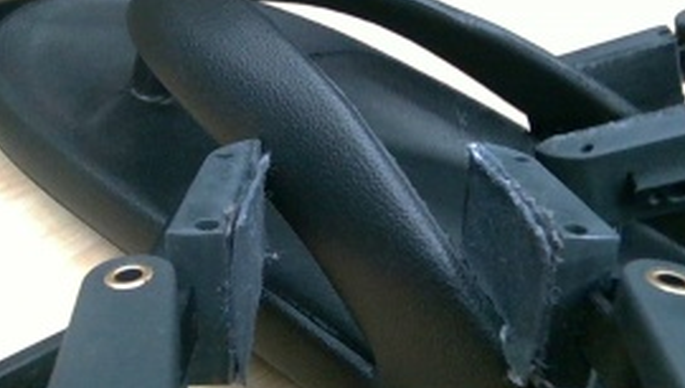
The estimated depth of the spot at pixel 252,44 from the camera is 10.2 centimetres.
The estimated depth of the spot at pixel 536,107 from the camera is 15.2 centimetres.
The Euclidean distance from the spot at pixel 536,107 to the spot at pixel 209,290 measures 11.3 centimetres.
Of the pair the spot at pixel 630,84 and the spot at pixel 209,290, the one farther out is the spot at pixel 630,84.
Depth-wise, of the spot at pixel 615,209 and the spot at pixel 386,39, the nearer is the spot at pixel 615,209.
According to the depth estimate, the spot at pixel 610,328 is 6.8 centimetres from the camera.
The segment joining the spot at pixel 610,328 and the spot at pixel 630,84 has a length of 10.7 centimetres.
